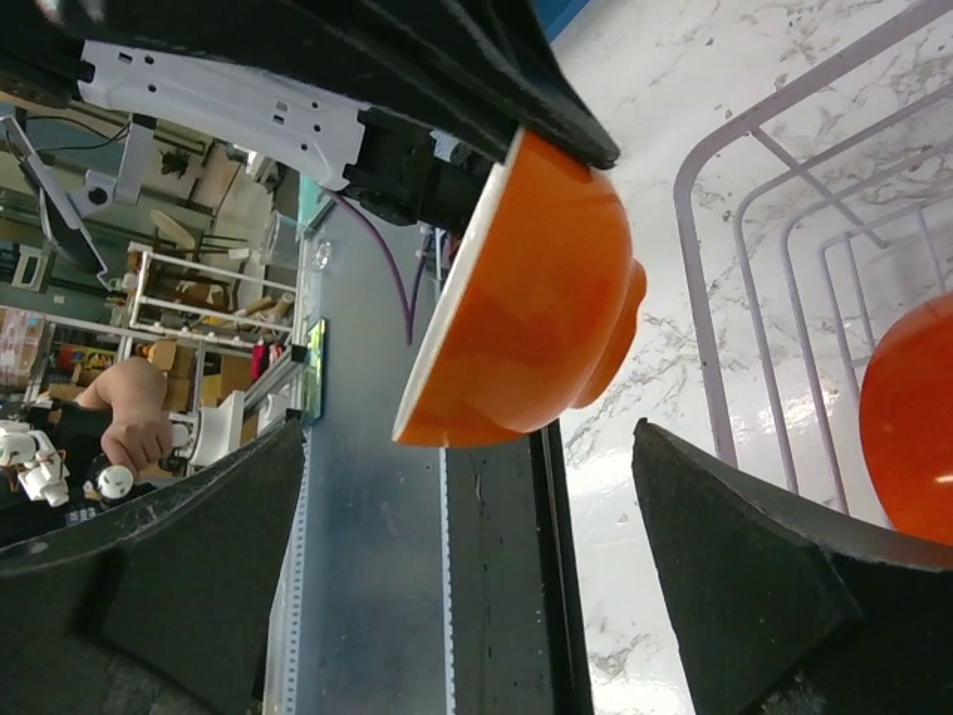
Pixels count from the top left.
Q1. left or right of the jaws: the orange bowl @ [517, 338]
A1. right

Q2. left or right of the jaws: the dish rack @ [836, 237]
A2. right

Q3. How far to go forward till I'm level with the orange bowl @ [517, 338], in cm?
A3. 1.8

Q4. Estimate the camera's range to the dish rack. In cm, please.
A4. 27.2

